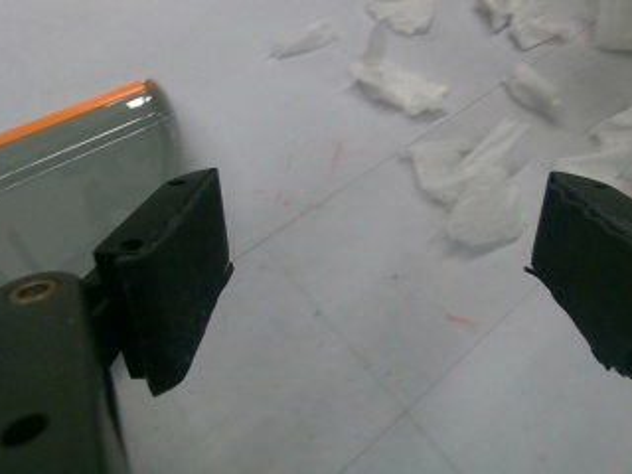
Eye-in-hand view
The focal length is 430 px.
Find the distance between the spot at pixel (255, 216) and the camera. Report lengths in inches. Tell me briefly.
Relative to the camera, the spot at pixel (255, 216) sits at a depth of 8.0 in.
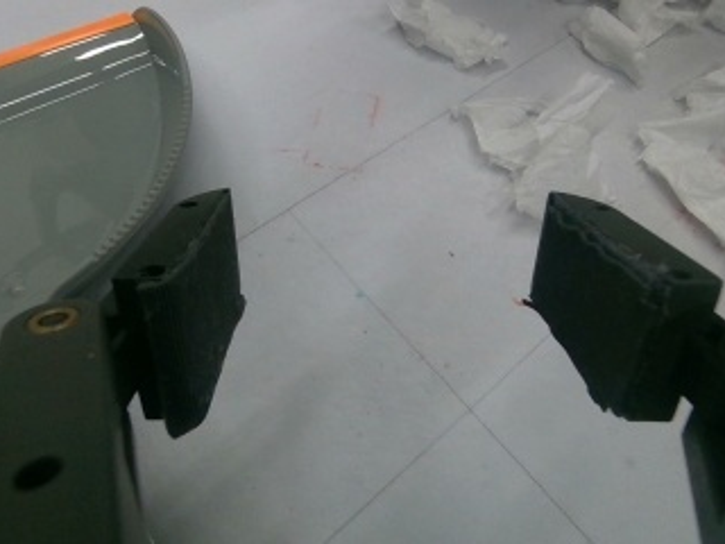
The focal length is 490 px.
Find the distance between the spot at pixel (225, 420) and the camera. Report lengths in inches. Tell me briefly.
Relative to the camera, the spot at pixel (225, 420) sits at a depth of 5.7 in.
